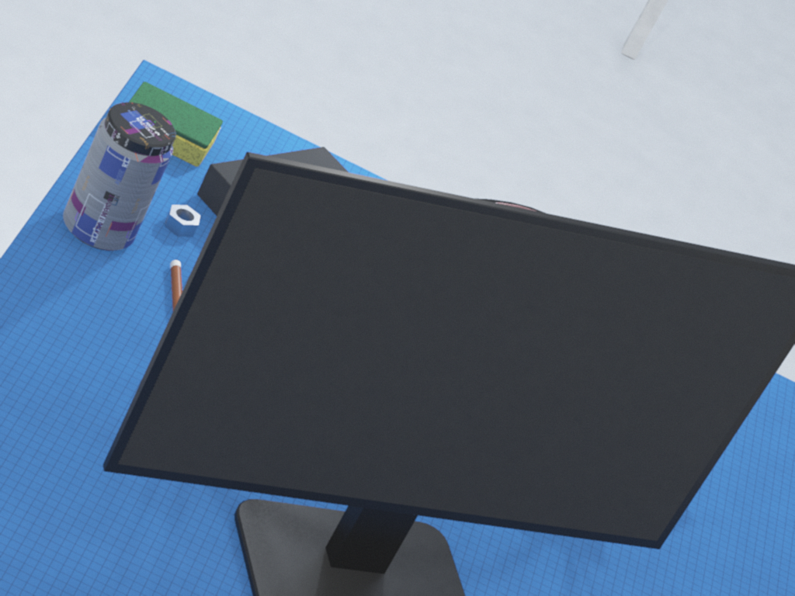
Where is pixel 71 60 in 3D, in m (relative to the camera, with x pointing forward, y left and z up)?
(4.162, 0.571, 0.417)

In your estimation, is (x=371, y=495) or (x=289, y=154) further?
(x=289, y=154)

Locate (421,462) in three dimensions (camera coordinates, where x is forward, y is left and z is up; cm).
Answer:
(209.4, -2.1, -14.5)

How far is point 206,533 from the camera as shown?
215.6 centimetres

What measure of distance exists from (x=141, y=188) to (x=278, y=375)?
0.456 meters

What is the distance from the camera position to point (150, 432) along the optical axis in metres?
1.996

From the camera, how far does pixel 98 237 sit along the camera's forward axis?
2405mm

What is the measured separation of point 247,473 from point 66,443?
0.211m

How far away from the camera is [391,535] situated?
85.21 inches

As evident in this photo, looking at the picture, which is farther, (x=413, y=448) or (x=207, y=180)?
(x=207, y=180)

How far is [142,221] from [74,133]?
1.600m

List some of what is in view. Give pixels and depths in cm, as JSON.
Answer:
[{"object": "pen", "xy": [175, 282], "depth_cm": 241.5}]

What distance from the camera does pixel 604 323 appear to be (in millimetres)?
2033

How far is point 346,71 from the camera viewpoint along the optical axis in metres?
4.523

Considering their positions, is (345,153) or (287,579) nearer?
(287,579)

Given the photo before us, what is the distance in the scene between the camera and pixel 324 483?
2.084 meters

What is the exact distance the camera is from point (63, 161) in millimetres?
3915

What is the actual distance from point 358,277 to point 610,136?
2.873 meters
